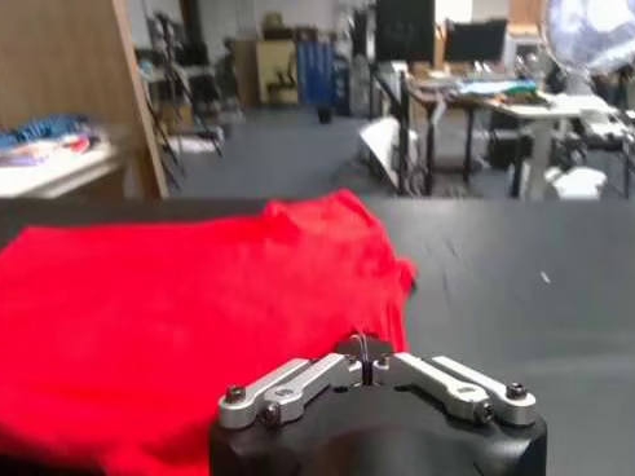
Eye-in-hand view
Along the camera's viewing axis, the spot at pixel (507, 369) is 0.336 m out.
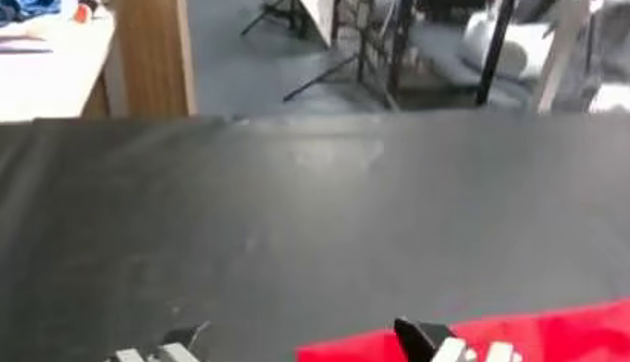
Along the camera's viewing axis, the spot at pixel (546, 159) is 0.565 m out.
